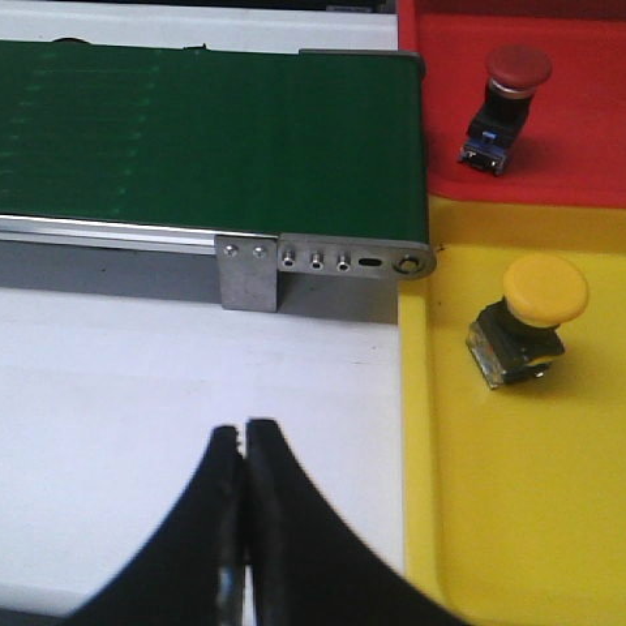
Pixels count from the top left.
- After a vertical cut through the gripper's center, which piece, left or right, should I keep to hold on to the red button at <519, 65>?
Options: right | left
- right
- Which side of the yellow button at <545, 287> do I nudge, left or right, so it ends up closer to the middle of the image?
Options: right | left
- right
